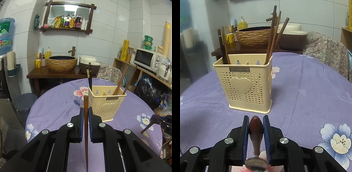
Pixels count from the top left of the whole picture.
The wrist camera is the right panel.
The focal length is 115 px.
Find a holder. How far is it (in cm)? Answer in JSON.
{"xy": [248, 83], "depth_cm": 27.5}
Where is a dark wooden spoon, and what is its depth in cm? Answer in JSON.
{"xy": [255, 126], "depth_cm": 10.4}
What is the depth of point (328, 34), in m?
0.944
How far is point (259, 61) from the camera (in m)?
0.303
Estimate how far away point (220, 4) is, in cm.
93.6
